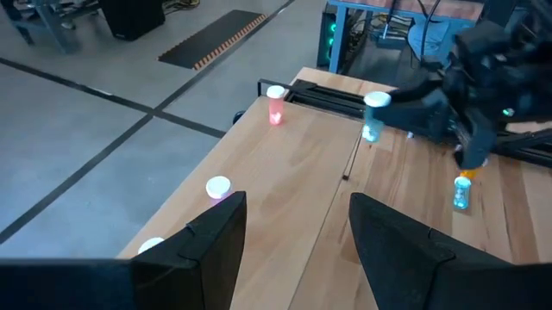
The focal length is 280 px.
Is this statement false or true: the small pink translucent bottle at [274, 91] is not to the right of the white cap at [376, 98]?

true

Moving rightward in the image from the small pink translucent bottle at [274, 91], is the gripper heading toward or away from the white cap at [376, 98]?

toward

